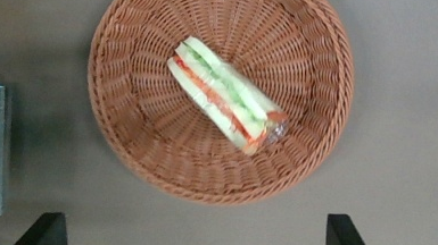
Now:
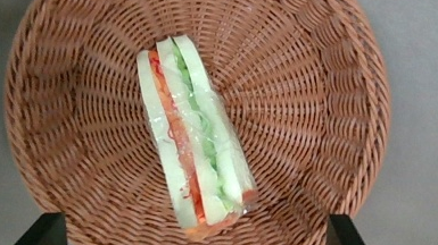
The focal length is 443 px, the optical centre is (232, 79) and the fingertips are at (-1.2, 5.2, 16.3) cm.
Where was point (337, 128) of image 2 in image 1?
[316, 48]
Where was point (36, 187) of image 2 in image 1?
[146, 174]
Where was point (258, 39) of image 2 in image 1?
[237, 15]
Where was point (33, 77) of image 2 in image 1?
[111, 107]
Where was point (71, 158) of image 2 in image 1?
[157, 148]
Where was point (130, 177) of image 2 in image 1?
[200, 144]
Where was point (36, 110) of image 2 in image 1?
[122, 127]
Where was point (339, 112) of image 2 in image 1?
[312, 37]
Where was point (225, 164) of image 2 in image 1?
[249, 101]
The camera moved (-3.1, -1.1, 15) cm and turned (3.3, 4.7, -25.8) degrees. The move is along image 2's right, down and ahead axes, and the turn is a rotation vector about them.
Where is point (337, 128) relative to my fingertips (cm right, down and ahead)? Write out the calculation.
In image 1: (316, 48)
Lens distortion: small
Corrected for the turn = (316, 48) rotated by (-3.3, -4.7, 25.8) degrees = (279, 104)
Disparity in x = 279 - 337 = -58 px
Pixels from centre = 279 - 232 = 47 px
Depth = (focal length × move right - pixels from centre × move ahead) / disparity = (443 × (-3.1) - 47 × 15) / (-58) = (-1373.3 - 705) / (-58) = -2078.3 / (-58) = 35.8 cm
Right of the camera = (x - centre x) × depth / focal length = (337 - 232) × 35.8 / 443 = 8.5 cm
Down from the camera = (y - centre y) × depth / focal length = (128 - 79) × 35.8 / 443 = 4.0 cm
From the fingertips = (right, down, depth) - fingertips = (8.5, 4.0, 35.8) - (-1.2, 5.2, 16.3) = (9.7, -1.2, 19.5) cm
Is that point where the fingertips would close? no
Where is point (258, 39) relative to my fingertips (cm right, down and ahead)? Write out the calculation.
In image 1: (237, 15)
Lens distortion: small
Corrected for the turn = (237, 15) rotated by (-3.3, -4.7, 25.8) degrees = (223, 40)
Disparity in x = 223 - 258 = -35 px
Pixels from centre = 223 - 232 = -9 px
Depth = (focal length × move right - pixels from centre × move ahead) / disparity = (443 × (-3.1) - (-9) × 15) / (-35) = (-1373.3 - (-135)) / (-35) = -1238.3 / (-35) = 35.4 cm
Right of the camera = (x - centre x) × depth / focal length = (258 - 232) × 35.4 / 443 = 2.1 cm
Down from the camera = (y - centre y) × depth / focal length = (39 - 79) × 35.4 / 443 = -3.2 cm
From the fingertips = (right, down, depth) - fingertips = (2.1, -3.2, 35.4) - (-1.2, 5.2, 16.3) = (3.3, -8.4, 19.1) cm
Is that point where the fingertips would close? no
